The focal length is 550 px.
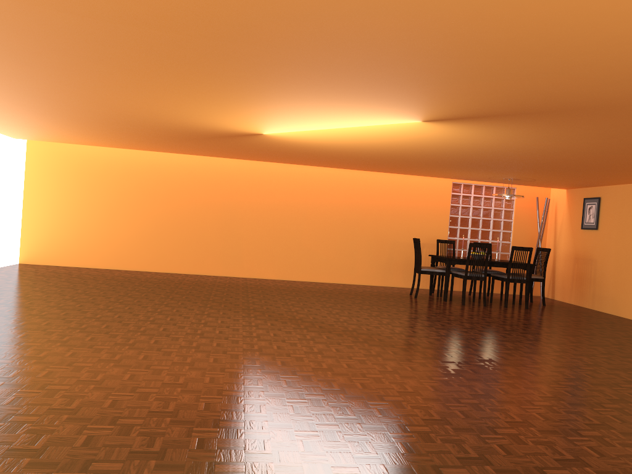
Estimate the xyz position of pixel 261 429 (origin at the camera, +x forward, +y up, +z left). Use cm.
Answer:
(233, -82, 23)

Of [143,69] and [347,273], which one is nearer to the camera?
[143,69]

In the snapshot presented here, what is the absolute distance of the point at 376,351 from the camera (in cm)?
397

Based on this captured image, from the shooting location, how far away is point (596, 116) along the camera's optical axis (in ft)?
11.5

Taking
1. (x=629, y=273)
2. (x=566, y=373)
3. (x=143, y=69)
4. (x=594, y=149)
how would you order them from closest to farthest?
1. (x=143, y=69)
2. (x=566, y=373)
3. (x=594, y=149)
4. (x=629, y=273)

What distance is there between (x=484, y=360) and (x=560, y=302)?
483 cm

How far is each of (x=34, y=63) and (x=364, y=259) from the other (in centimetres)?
591

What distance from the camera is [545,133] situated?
4.17 meters

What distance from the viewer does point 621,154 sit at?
488 centimetres

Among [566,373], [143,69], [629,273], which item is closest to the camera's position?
[143,69]

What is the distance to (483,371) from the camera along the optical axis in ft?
11.9

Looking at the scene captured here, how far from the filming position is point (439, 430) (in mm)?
2475

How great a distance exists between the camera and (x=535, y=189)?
8.81 meters

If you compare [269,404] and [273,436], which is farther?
[269,404]

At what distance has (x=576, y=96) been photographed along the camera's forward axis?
3.07 m

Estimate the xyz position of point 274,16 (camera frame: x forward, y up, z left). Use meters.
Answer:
(2.22, 0.89, 0.17)

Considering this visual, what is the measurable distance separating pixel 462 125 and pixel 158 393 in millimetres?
2869

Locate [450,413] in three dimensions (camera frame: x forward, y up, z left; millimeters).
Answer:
(2718, -878, -670)

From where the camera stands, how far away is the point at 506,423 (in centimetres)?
264

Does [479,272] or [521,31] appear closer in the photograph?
[521,31]

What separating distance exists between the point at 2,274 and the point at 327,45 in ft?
18.4

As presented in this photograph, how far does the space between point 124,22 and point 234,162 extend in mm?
5732

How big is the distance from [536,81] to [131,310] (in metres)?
3.71
